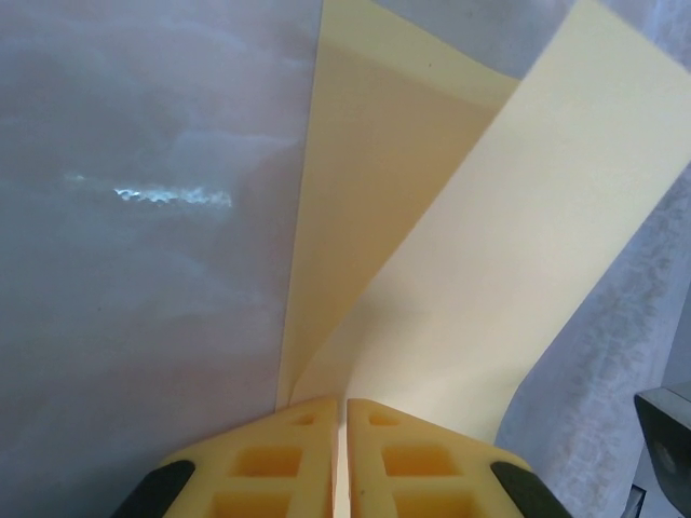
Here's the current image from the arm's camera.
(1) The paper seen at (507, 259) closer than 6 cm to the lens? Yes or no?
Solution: no
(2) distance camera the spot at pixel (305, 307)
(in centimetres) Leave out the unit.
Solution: 8.3
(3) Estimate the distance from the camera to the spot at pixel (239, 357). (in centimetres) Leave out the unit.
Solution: 7.5
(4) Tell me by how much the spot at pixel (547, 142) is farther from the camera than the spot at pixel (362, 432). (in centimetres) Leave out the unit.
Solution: 5.7
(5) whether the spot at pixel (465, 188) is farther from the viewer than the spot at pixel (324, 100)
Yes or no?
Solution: yes
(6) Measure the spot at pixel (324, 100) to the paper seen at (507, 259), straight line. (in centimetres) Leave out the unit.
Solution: 8.5
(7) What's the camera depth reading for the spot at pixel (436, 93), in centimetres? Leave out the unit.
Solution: 9.5
